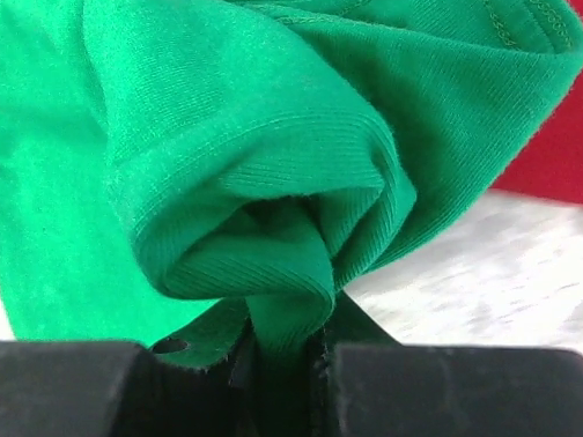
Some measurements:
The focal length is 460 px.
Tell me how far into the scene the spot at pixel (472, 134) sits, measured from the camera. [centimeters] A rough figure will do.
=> 10 cm
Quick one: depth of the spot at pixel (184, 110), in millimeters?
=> 82 mm
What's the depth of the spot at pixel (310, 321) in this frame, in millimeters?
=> 87 mm
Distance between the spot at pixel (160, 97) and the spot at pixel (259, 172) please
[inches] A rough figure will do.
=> 1 in
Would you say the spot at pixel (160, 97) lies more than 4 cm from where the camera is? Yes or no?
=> yes
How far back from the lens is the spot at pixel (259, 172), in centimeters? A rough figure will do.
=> 8 cm
